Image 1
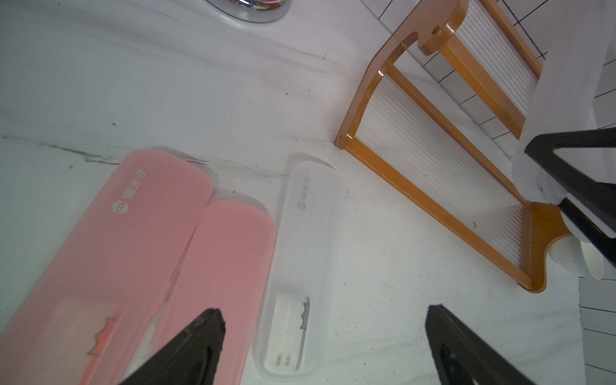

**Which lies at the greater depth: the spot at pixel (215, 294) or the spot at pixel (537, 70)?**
The spot at pixel (537, 70).

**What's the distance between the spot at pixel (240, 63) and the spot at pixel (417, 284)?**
37.6cm.

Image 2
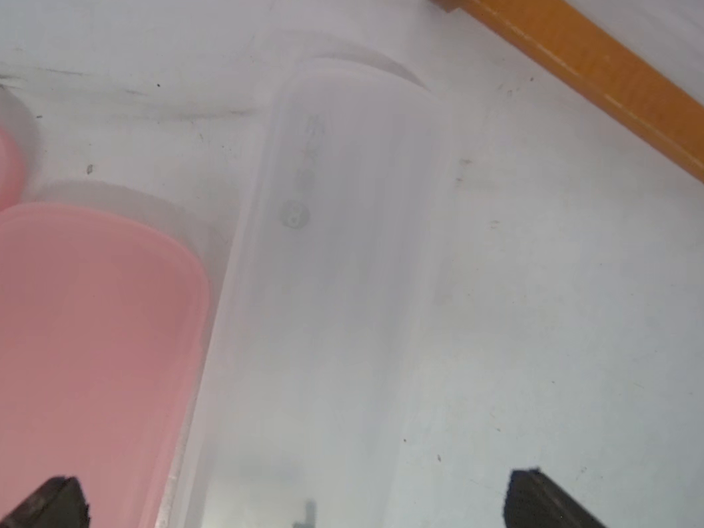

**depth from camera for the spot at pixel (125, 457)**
14.1cm.

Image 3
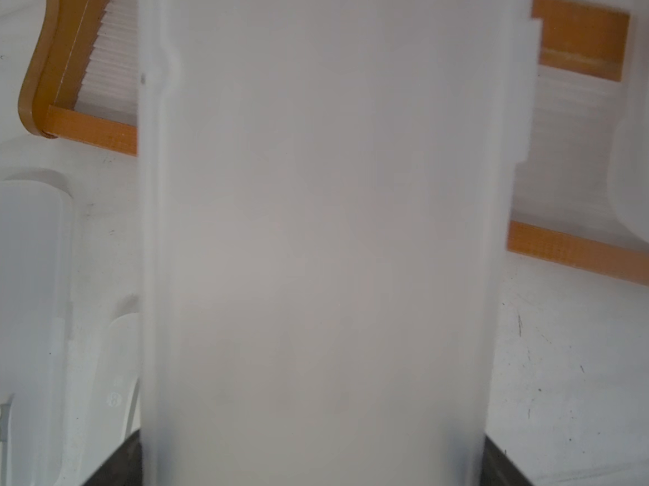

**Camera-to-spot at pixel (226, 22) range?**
6.8cm.

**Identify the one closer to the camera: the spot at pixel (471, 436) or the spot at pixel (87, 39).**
The spot at pixel (471, 436).

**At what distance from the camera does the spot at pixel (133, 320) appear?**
27.4cm.

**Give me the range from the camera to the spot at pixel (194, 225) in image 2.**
15.4cm.

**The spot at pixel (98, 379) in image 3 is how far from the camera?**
26.7cm.

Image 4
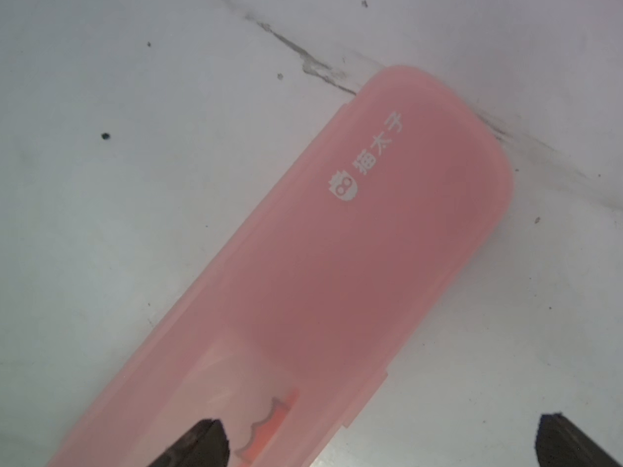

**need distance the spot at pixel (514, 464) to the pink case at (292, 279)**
12.9cm.

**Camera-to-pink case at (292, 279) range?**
13.9cm.

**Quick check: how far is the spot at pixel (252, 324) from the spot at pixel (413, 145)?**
9.7cm.

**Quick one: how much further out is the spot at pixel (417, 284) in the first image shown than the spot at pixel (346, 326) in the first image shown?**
6.4cm.

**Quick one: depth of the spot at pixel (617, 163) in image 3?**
13.2cm.

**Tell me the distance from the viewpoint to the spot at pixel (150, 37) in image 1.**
22.3cm.

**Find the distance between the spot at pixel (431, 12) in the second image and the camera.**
18.4cm.

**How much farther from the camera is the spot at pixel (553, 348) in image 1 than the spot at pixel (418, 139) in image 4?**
33.5cm.

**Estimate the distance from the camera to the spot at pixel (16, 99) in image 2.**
13.2cm.

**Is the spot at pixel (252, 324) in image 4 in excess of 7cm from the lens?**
Yep.

